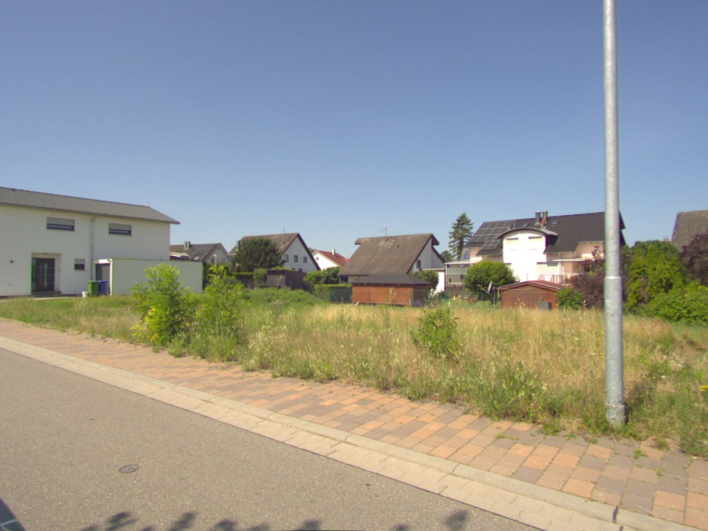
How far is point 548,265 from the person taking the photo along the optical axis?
1978 inches

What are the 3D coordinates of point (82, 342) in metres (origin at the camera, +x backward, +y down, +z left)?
(-9.49, 1.67, 6.09)

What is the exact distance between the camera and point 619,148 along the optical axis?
13.4 ft

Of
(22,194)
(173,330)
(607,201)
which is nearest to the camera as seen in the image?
(607,201)

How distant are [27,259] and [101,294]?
194 inches

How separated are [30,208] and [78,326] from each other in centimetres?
2019

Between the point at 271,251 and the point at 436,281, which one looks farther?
the point at 271,251

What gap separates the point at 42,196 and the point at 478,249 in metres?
47.0

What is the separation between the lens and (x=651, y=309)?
26.4 m

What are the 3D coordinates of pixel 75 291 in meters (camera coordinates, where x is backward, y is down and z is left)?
(-29.01, 1.72, 19.04)

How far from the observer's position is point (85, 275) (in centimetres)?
2950

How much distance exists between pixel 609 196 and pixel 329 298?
39255mm

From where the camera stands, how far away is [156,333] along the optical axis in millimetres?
8906

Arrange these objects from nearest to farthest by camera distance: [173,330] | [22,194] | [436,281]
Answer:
[173,330], [22,194], [436,281]

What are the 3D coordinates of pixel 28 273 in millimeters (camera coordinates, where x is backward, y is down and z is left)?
(-26716, 474, 20714)

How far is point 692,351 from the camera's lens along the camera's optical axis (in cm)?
1695

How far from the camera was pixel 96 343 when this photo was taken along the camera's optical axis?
9.34m

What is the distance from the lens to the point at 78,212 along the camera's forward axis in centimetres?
2895

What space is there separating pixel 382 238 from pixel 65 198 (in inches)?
1825

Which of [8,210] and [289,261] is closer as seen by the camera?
[8,210]

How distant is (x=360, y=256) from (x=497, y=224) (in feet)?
66.4

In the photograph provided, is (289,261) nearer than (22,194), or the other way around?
(22,194)

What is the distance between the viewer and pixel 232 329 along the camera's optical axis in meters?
7.74
